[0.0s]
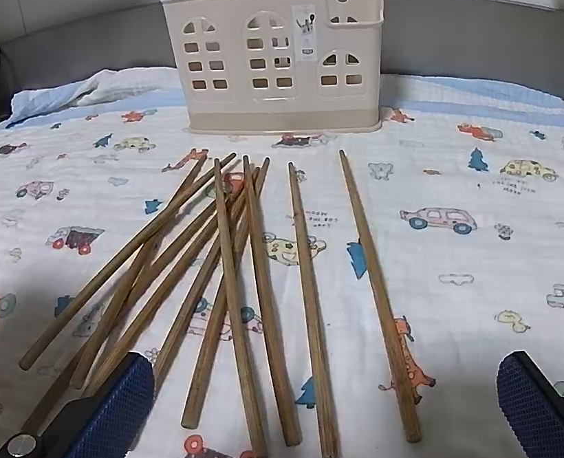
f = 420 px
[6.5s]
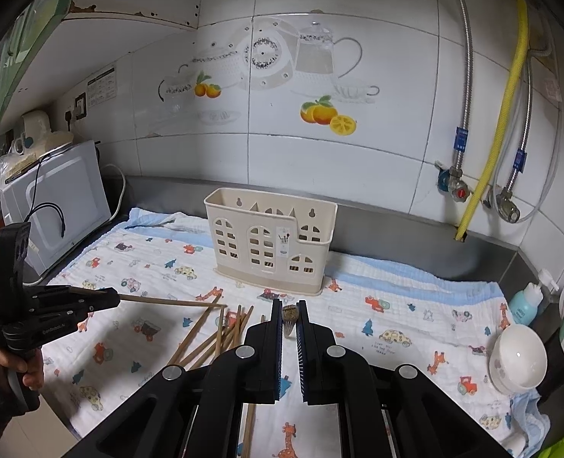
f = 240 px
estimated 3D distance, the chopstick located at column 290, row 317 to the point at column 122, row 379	287mm
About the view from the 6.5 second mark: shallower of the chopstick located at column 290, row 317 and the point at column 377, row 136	The chopstick located at column 290, row 317
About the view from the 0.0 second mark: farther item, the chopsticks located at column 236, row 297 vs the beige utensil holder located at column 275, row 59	The beige utensil holder
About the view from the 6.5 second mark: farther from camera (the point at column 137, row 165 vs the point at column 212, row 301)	The point at column 137, row 165
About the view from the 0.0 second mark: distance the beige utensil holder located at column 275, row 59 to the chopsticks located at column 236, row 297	215mm
